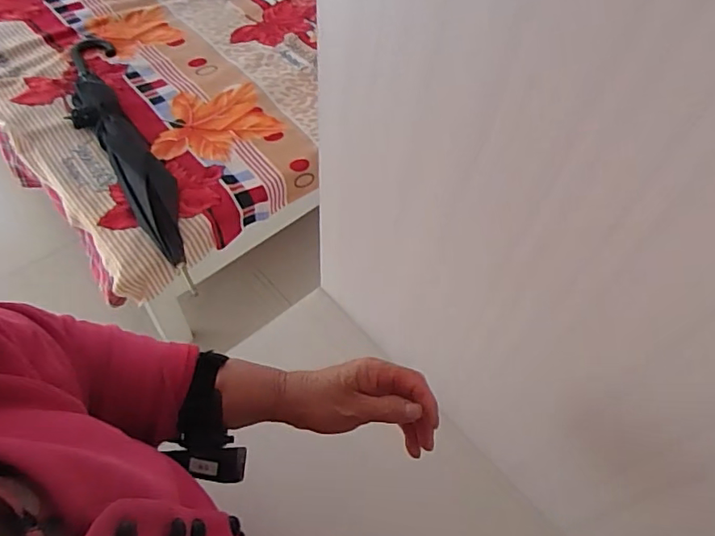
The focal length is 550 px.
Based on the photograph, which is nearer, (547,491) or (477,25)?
(477,25)

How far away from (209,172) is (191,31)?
0.584m

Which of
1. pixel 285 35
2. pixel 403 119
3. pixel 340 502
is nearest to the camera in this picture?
pixel 403 119

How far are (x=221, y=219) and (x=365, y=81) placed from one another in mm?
839

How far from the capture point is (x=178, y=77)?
61.75 inches

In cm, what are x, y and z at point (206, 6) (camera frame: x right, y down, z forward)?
(-49.5, -85.7, 180.5)

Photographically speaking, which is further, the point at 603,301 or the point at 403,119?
the point at 403,119

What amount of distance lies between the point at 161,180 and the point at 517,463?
1.039 m

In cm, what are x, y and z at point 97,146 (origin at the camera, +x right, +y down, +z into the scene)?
(-66.2, -31.0, 140.3)

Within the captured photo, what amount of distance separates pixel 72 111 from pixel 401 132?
125.0 centimetres

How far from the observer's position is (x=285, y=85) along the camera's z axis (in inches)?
60.48

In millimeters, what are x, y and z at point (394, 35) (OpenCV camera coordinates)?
(31, -194, 462)

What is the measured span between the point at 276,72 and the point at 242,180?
1.336 feet

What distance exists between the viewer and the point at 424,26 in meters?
0.438

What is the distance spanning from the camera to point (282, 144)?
1.425 meters

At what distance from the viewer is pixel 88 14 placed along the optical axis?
1761 millimetres

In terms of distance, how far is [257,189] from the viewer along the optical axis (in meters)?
1.350

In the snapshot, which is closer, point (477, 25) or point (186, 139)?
point (477, 25)

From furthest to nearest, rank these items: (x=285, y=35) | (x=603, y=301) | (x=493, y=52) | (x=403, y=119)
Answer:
1. (x=285, y=35)
2. (x=403, y=119)
3. (x=493, y=52)
4. (x=603, y=301)

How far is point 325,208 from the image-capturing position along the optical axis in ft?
2.222

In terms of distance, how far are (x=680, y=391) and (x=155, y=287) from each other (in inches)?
43.80

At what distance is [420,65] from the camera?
18.55 inches

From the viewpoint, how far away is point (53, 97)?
4.893 feet
